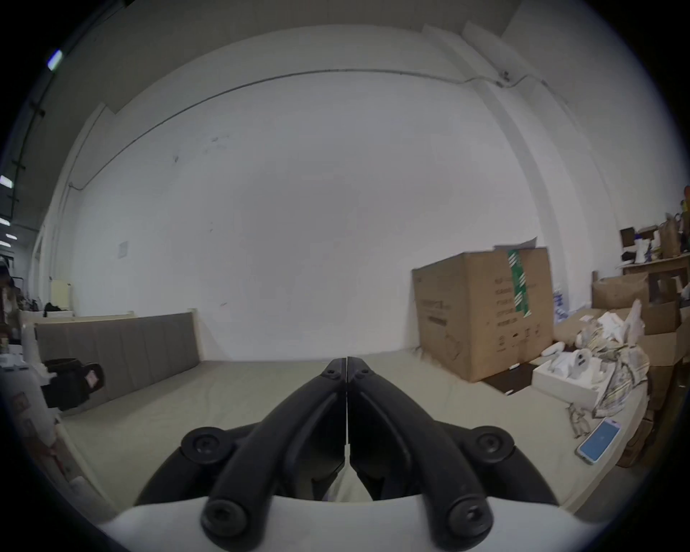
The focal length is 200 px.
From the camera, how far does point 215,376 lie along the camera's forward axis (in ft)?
2.873

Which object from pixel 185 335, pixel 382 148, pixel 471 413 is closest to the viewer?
pixel 471 413

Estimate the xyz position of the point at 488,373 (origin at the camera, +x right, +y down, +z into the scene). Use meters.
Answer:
(0.558, 0.378, 0.602)

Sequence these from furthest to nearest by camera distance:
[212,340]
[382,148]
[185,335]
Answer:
[382,148] → [212,340] → [185,335]

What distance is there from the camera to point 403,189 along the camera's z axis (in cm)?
130.7

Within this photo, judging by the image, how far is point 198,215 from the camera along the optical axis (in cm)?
126.3

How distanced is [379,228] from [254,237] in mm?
824

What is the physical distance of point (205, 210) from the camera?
4.157 ft

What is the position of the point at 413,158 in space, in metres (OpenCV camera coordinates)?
(0.523, -0.898, 1.336)

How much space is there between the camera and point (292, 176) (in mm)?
1301

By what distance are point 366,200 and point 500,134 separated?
1837mm

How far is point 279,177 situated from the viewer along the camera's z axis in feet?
4.263

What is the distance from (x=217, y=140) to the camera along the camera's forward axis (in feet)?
4.347

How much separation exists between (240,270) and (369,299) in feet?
2.815

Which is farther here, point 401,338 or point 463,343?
point 401,338

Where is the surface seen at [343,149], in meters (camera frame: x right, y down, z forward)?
(-0.011, -0.942, 1.331)

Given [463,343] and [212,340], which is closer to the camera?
[463,343]

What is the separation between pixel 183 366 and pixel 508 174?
298.3cm

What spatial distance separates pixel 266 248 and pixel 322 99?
4.821ft

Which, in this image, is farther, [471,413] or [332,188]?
[332,188]

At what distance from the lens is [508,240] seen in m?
1.289

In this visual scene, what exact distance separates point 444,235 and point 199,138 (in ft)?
7.614

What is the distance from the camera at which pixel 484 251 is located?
25.31 inches
